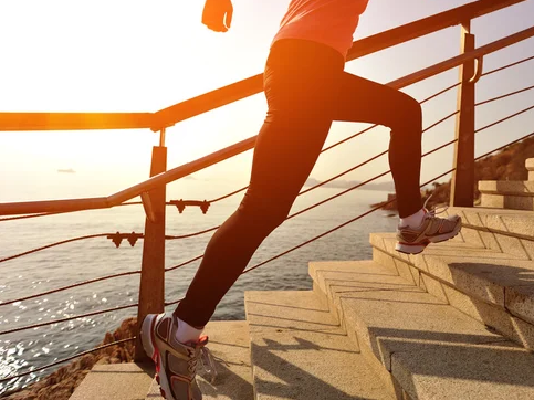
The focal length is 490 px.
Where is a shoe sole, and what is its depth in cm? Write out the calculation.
Location: (429, 241)
Opposite edges: (397, 251), (461, 229)
Apparent size = sqrt((461 - 397)^2 + (251 - 229)^2) = 68 px
Real size ≈ 24.9 cm
Depth = focal length * real size / apparent size = 490 * 24.9 / 68 = 179.4 cm
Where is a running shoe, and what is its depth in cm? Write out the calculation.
Location: (427, 232)
Opposite edges: (396, 244), (460, 219)
Apparent size = sqrt((460 - 396)^2 + (244 - 219)^2) = 69 px
Real size ≈ 25.3 cm
Depth = focal length * real size / apparent size = 490 * 25.3 / 69 = 179.7 cm
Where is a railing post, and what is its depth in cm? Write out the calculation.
Location: (153, 246)
Opposite edges: (144, 359), (164, 129)
Apparent size = sqrt((164 - 144)^2 + (359 - 129)^2) = 231 px
Real size ≈ 84.9 cm
Depth = focal length * real size / apparent size = 490 * 84.9 / 231 = 180.1 cm
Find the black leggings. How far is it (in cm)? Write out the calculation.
Location: (295, 156)
Opposite edges: (178, 315), (364, 79)
Apparent size = sqrt((364 - 178)^2 + (315 - 79)^2) = 300 px
Real size ≈ 76.5 cm
Depth = focal length * real size / apparent size = 490 * 76.5 / 300 = 125.0 cm
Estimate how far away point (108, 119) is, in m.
1.608
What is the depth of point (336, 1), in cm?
132.3
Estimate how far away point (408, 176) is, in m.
1.713
